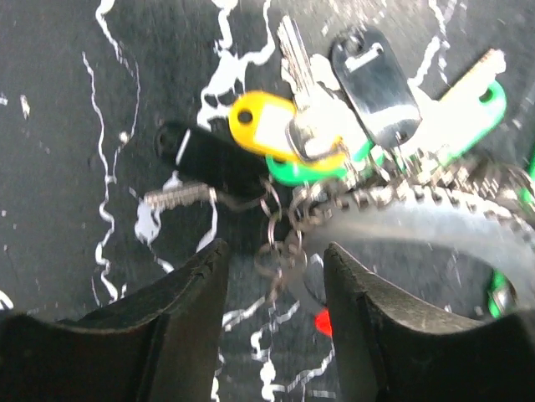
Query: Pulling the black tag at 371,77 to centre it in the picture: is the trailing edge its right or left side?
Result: right
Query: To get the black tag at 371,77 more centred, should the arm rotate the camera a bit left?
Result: no
